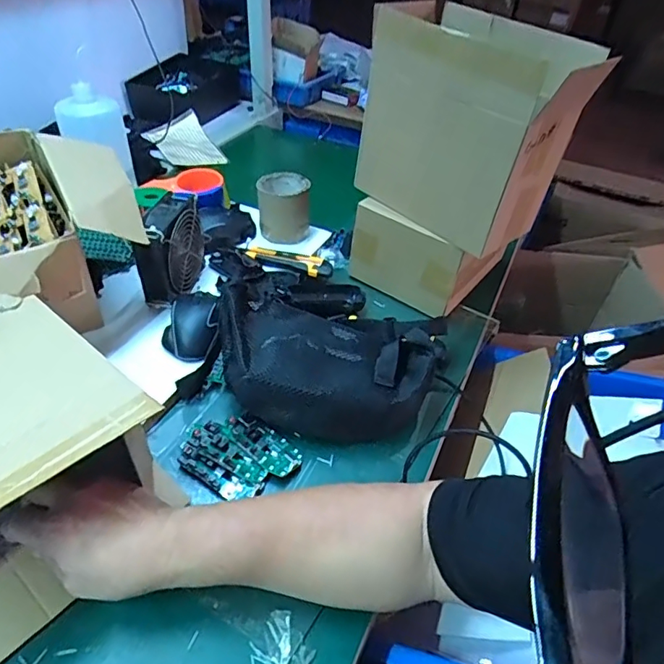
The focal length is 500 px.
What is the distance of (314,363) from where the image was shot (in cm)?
55.7

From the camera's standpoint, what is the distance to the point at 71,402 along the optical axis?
1.364 ft

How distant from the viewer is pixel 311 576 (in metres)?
0.41

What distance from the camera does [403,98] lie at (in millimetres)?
627

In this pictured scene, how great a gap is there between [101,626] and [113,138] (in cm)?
69.4

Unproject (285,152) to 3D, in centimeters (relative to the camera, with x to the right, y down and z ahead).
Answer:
(-12.7, -48.7, 136.7)

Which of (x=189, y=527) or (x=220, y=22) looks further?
(x=220, y=22)

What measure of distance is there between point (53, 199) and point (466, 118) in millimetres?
489

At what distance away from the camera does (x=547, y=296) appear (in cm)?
116.8

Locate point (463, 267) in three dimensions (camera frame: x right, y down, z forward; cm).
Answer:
(16.6, -8.2, 63.5)

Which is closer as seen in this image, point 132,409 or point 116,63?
point 132,409

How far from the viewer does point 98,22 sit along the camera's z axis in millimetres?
1091

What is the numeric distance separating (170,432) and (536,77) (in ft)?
1.88

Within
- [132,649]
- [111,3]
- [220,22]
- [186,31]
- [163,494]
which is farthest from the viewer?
[220,22]

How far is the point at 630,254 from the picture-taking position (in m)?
1.18

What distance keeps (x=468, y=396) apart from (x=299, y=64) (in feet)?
3.68

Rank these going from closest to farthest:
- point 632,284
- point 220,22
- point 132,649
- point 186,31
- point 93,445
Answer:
point 93,445, point 132,649, point 632,284, point 186,31, point 220,22

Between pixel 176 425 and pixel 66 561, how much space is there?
0.20 metres

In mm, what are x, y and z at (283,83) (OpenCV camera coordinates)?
(-134, -680, 1377)

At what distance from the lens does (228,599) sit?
0.43 meters

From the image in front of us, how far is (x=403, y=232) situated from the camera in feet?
2.23

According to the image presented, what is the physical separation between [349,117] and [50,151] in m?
0.91

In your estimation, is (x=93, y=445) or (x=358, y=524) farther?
(x=358, y=524)
